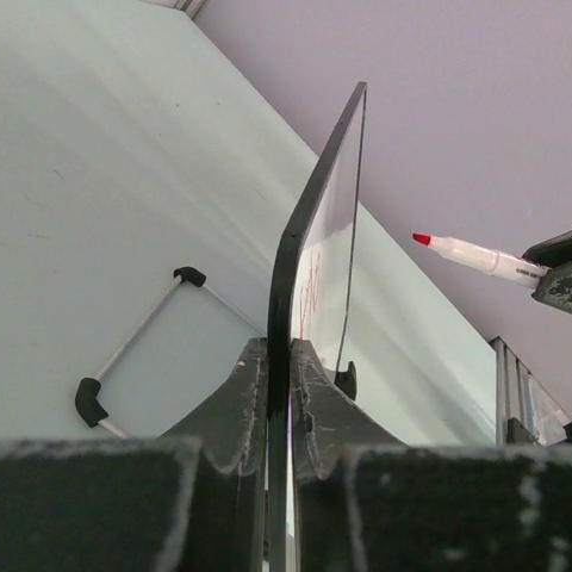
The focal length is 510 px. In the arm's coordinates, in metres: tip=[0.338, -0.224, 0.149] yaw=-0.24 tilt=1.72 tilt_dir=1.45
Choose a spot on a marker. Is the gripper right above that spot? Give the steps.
Marker: pixel (501, 265)
Going straight down, the gripper lands at: (66, 538)
Gap right in the image ~ 0.070 m
Gap up in the image ~ 0.052 m
Image right, in the arm's axes = (cos(yaw), sin(yaw)) = (cos(-0.24), sin(-0.24)) = (0.971, -0.238)
Image up, in the arm's axes = (-sin(yaw), cos(yaw)) = (0.238, 0.971)
Move = gap right * image right + gap up * image up = 0.070 * (0.971, -0.238) + 0.052 * (0.238, 0.971) = (0.080, 0.034) m
Goal = tip + move = (0.338, -0.224) + (0.080, 0.034) = (0.418, -0.190) m
Distance to move = sqrt(0.080**2 + 0.034**2) = 0.087 m
Lined up (within 0.02 m)? 0.087 >= 0.02, so no
